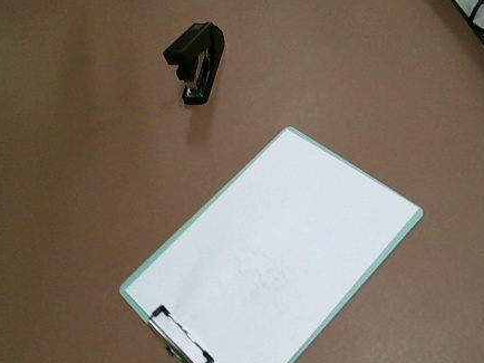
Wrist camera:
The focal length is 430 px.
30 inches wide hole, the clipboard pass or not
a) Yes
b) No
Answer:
a
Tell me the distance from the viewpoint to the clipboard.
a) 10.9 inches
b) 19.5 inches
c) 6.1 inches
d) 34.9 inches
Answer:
b
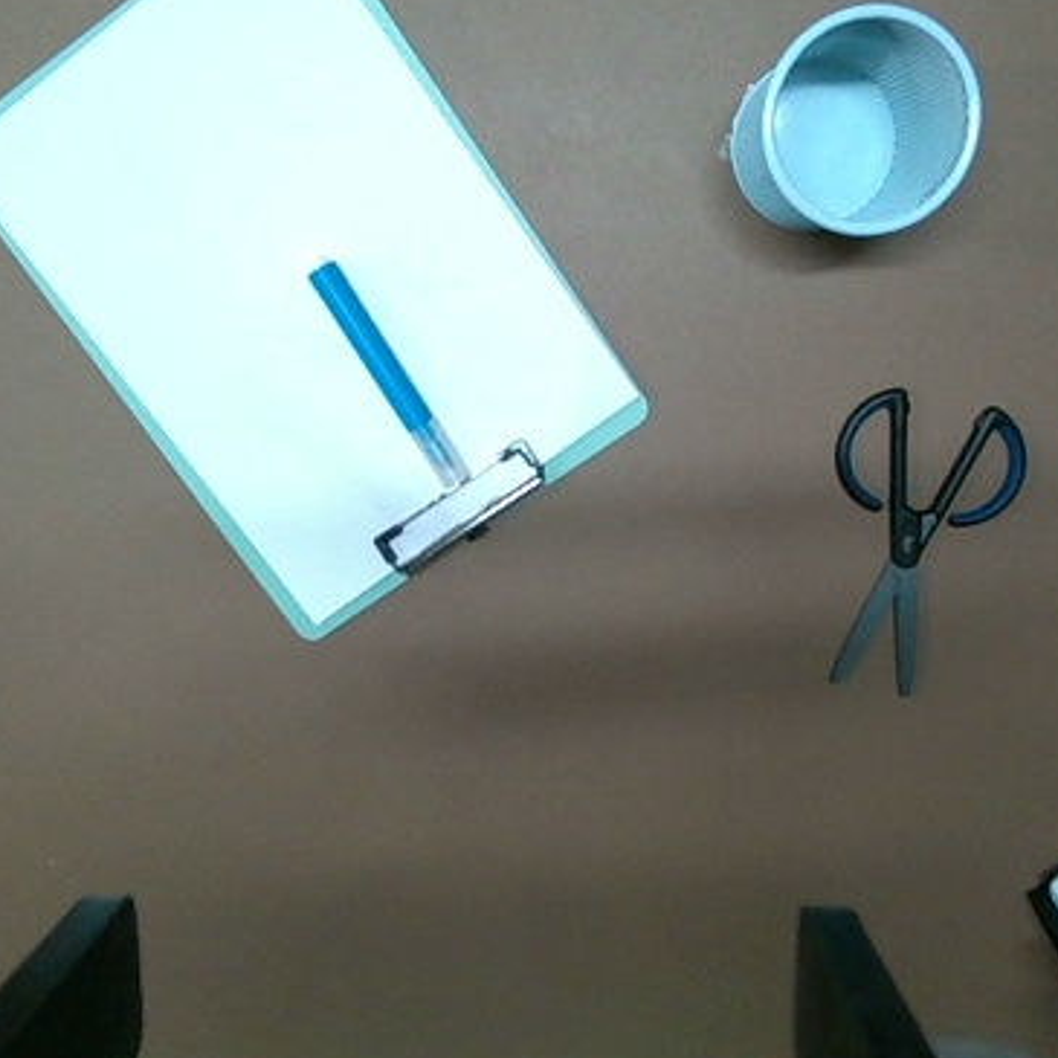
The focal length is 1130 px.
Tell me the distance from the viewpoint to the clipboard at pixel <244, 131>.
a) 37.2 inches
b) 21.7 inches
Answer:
b
